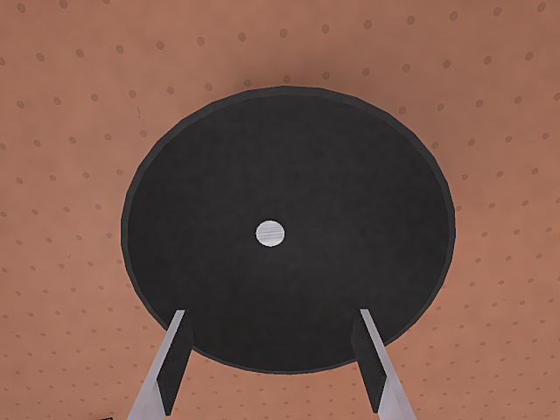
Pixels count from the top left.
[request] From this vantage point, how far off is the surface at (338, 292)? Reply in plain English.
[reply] The camera is 18 centimetres from the surface at (338, 292).
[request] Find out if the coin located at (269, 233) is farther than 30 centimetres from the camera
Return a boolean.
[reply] false
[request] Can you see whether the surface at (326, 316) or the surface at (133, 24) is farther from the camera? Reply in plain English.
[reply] The farther one is the surface at (326, 316).
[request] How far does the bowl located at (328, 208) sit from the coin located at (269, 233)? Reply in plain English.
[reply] Around 4 centimetres, point to point.
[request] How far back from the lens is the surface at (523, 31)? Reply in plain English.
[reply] Its depth is about 13 centimetres.
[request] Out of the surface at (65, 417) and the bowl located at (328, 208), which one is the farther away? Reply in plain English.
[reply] Looks like the surface at (65, 417).
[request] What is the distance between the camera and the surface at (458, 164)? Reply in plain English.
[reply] The camera is 16 centimetres from the surface at (458, 164).
